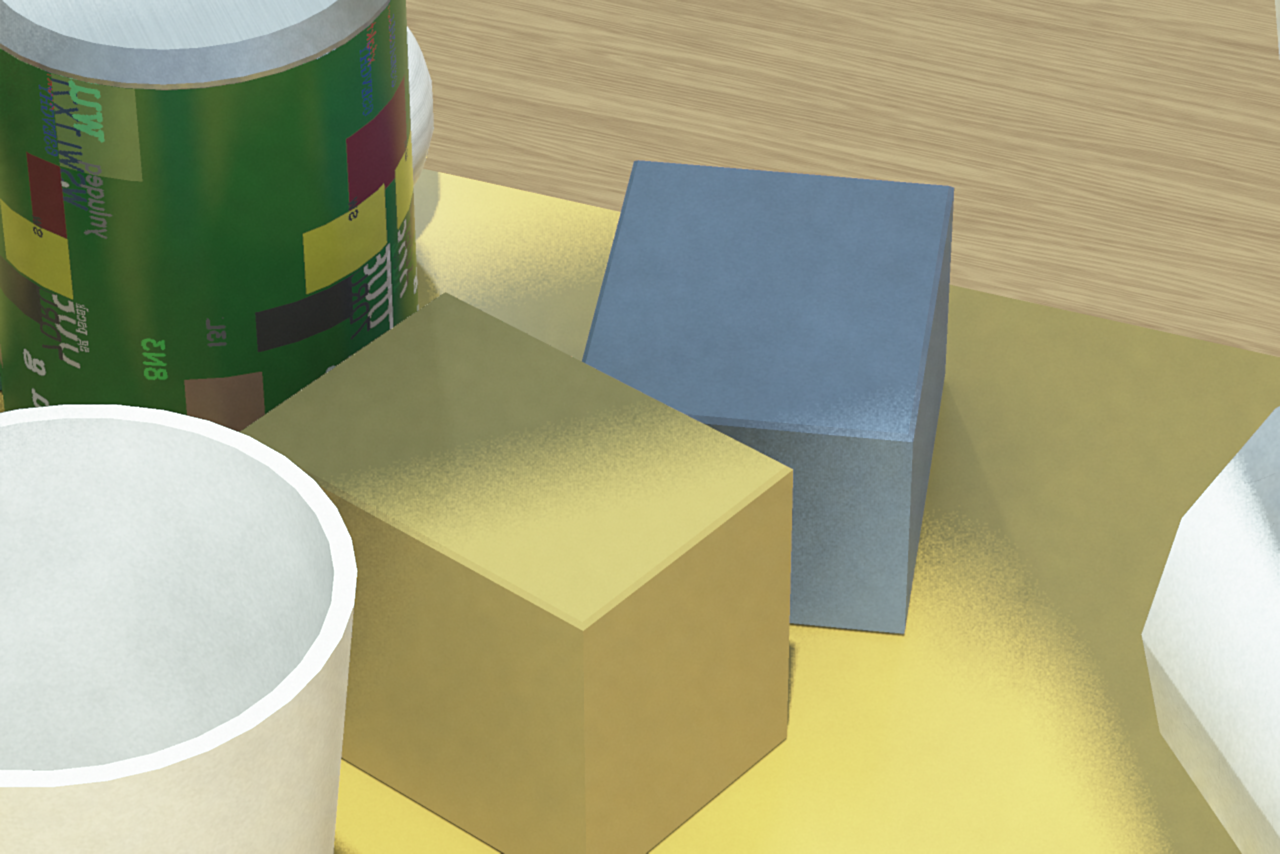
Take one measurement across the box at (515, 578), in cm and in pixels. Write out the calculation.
Physical size ≈ 7.7 cm
Opposite edges: (405, 794), (617, 380)
Apparent size = √((617 − 405)² + (794 − 380)²) = 465 px
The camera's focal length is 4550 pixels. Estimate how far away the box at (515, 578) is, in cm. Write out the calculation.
Distance from the camera = focal length × physical size ÷ apparent size = 4550 × 7.7 ÷ 465 = 75.3 cm
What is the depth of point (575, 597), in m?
0.70
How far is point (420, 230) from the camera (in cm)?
87.6
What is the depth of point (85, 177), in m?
0.74
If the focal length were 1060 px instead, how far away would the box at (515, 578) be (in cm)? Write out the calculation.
Distance from the camera = focal length × physical size ÷ apparent size = 1060 × 7.7 ÷ 465 = 17.6 cm
